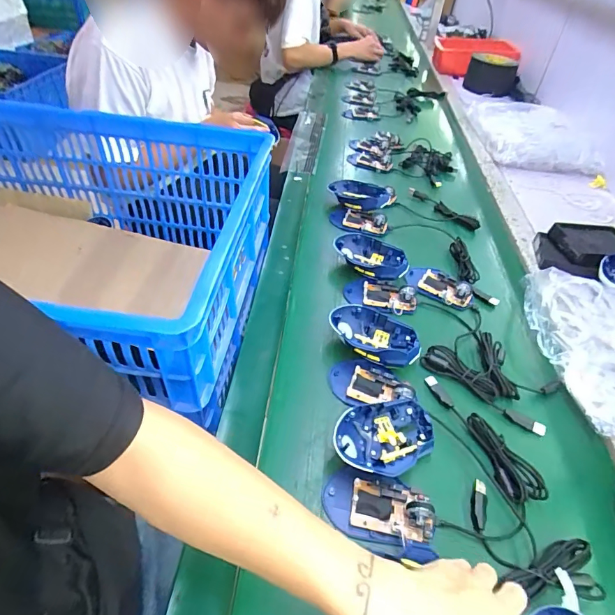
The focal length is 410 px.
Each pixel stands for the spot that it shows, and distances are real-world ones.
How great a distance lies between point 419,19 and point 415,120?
4.431 ft

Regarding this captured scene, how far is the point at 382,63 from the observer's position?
1456 millimetres

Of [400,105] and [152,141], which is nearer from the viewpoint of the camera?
[152,141]

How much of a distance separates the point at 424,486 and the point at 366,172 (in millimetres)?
707

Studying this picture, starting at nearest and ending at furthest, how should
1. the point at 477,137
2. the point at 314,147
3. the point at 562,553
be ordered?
the point at 562,553, the point at 314,147, the point at 477,137

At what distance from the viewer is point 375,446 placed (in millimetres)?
454

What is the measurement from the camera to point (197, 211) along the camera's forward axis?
2.692 ft

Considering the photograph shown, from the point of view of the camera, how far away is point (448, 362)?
21.22 inches

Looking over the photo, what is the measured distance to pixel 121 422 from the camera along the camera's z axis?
0.936ft

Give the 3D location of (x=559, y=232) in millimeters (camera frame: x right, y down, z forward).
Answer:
(452, -136, 735)

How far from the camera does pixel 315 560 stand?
26.9 cm

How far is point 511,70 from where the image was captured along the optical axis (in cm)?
137.0

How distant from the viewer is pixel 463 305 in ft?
2.07

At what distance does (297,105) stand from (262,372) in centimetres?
136.1

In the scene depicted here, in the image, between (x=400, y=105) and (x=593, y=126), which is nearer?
(x=593, y=126)

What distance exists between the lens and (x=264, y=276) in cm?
64.4

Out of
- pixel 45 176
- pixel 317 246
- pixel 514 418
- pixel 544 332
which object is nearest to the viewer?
pixel 514 418

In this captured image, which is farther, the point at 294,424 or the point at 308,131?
the point at 308,131

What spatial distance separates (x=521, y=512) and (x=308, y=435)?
226 mm

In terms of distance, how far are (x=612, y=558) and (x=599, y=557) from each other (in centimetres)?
1.1

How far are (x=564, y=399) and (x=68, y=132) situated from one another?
0.89 meters

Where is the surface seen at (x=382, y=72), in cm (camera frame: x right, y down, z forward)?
(26.3, -82.7, 142.6)

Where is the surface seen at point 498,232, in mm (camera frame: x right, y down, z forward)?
(375, -147, 805)
